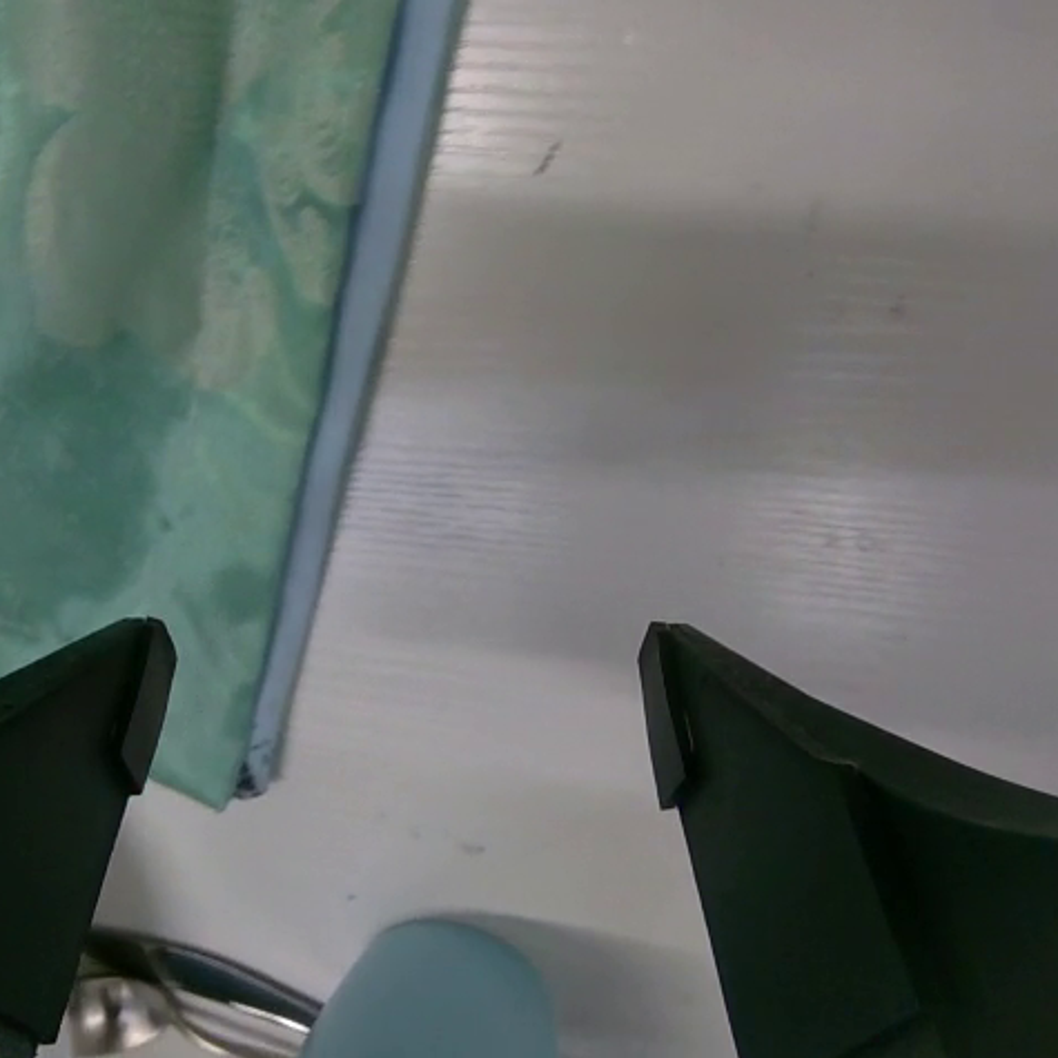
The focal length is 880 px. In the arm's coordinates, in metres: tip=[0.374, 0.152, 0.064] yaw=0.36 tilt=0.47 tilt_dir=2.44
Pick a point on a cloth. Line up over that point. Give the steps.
Cloth: pixel (27, 239)
Where the gripper would land: (457, 533)
Error right in the picture ≈ -0.090 m
Error up in the picture ≈ 0.057 m
Picture right, in the arm's axes = (cos(yaw), sin(yaw)) = (cos(0.36), sin(0.36)) = (0.936, 0.352)
Picture up, in the arm's axes = (-sin(yaw), cos(yaw)) = (-0.352, 0.936)
Move = error right · picture right + error up · picture up = -0.090 · (0.936, 0.352) + 0.057 · (-0.352, 0.936) = (-0.104, 0.022) m
Goal = tip + move = (0.374, 0.152) + (-0.104, 0.022) = (0.270, 0.174) m
Length of the move = √((-0.104)² + 0.022²) = 0.106 m
Lined up already (within 0.02 m)? 0.106 ≥ 0.02, so no
